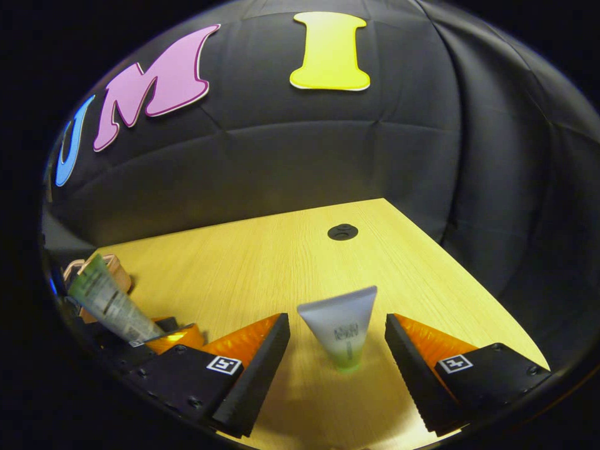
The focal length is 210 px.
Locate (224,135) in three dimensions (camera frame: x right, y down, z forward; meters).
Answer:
(-0.155, -0.195, 0.338)

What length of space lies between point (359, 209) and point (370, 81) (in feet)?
1.089

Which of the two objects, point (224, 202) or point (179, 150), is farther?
point (224, 202)

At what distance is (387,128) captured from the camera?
0.362 m

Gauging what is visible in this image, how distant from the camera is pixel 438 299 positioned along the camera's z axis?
0.559ft

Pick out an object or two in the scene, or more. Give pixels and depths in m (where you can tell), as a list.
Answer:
- suitcase (114, 265)
- small pale tube (342, 332): 0.086 m

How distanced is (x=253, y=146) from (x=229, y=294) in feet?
0.985

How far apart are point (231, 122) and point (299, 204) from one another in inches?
10.06

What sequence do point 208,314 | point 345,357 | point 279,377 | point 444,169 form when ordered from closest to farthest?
point 345,357
point 279,377
point 208,314
point 444,169

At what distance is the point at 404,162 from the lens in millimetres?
411

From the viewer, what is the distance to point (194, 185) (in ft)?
1.287

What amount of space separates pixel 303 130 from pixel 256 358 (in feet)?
1.300

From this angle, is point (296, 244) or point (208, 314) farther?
point (296, 244)

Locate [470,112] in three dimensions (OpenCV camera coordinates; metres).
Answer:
(0.421, -0.351, 0.296)

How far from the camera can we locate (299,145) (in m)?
0.372

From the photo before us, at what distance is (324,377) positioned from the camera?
12.6 centimetres

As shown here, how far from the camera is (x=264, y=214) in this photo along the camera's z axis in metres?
0.465

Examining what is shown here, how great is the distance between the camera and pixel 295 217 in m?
0.441
